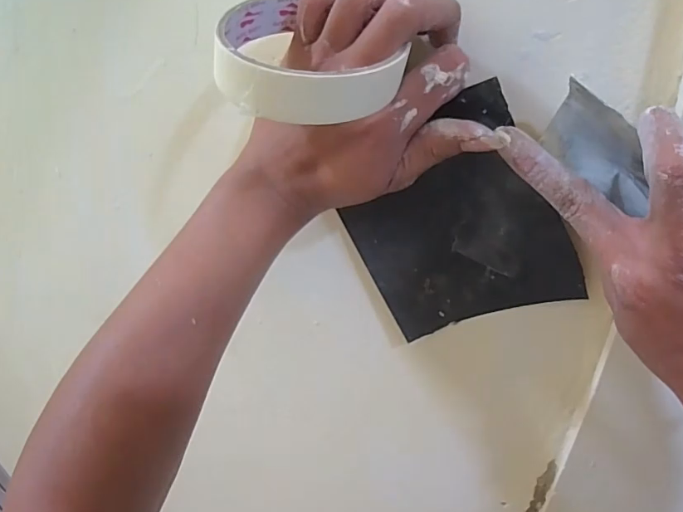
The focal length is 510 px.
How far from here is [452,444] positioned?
1.238 ft

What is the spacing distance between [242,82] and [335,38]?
0.173ft

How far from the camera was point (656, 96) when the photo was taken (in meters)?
0.206

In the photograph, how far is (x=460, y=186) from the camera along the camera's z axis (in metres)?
0.265

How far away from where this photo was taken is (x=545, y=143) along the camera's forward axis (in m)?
0.232

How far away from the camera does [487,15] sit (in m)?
0.219

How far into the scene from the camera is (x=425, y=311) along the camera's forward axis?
31.4 cm

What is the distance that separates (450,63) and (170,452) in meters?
0.218

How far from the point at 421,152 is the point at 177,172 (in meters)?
0.175

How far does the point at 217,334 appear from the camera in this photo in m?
0.242

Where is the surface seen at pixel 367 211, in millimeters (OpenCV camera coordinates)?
(15, -26, 296)

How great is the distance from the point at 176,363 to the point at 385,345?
0.166 m

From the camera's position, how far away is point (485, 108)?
22.3 centimetres

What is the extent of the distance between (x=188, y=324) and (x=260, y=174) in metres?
0.081

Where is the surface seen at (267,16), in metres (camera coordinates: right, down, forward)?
(-0.040, -0.114, 0.226)

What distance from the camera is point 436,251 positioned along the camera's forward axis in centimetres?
29.4

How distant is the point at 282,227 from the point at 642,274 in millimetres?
173

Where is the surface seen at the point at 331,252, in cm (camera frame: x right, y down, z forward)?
(-0.7, -0.2, 31.9)
